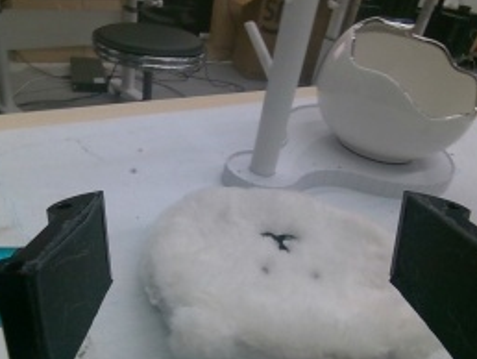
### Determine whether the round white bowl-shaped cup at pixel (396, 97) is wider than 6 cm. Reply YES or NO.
YES

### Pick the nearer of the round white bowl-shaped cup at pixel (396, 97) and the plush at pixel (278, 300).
the plush

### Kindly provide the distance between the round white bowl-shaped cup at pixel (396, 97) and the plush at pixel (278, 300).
20.4 cm

